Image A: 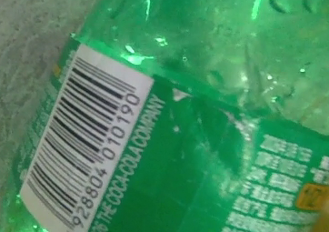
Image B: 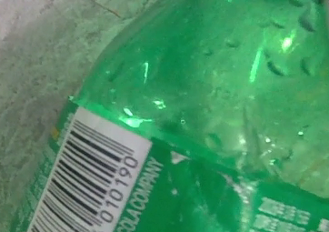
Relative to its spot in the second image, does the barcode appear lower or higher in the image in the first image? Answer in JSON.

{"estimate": "higher"}

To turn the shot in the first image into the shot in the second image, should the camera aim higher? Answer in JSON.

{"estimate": "yes"}

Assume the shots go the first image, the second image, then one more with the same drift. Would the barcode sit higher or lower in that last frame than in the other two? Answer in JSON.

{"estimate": "lower"}

